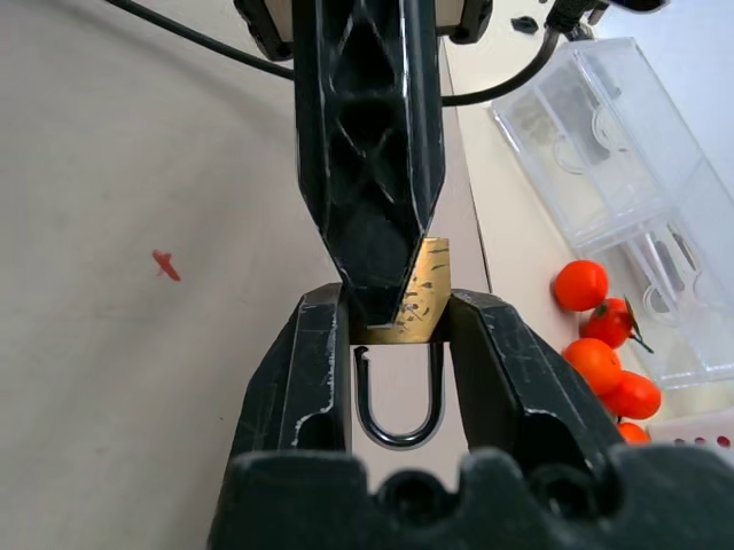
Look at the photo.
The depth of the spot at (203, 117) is 0.228 m.
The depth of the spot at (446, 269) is 0.100 m.
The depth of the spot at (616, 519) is 0.050 m.
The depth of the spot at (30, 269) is 0.160 m.
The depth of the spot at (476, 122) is 0.395 m.
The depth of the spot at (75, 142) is 0.186 m.
